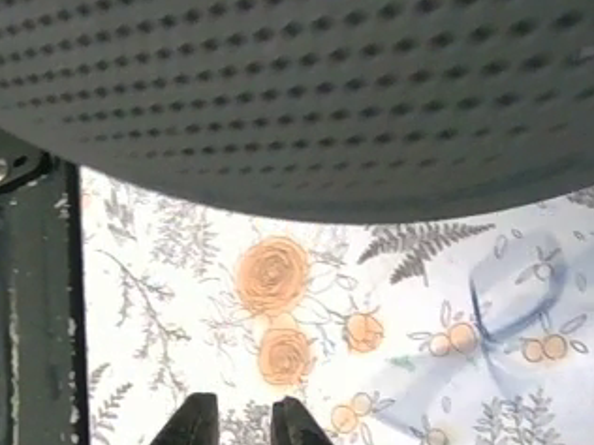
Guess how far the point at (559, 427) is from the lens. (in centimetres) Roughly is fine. 31 cm from the camera.
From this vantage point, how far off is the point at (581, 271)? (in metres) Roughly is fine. The depth is 0.33 m.
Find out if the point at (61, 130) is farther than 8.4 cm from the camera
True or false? true
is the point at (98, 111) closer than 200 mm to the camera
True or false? true
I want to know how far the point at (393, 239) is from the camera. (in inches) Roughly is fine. It's roughly 14 in from the lens.
